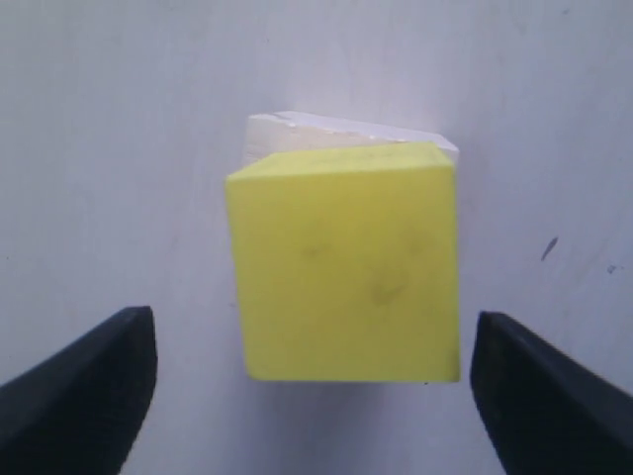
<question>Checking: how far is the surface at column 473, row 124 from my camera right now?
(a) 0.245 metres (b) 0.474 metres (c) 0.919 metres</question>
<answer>a</answer>
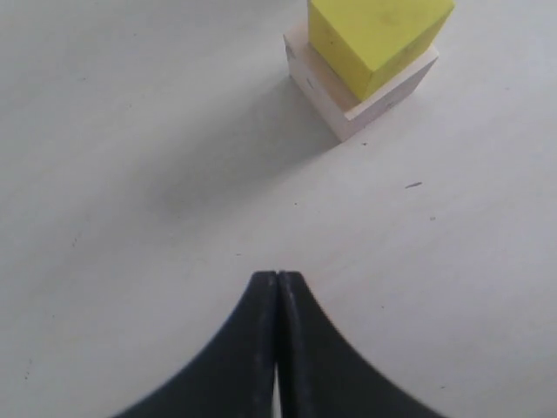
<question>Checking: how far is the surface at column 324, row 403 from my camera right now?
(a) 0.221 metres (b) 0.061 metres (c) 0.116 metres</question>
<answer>b</answer>
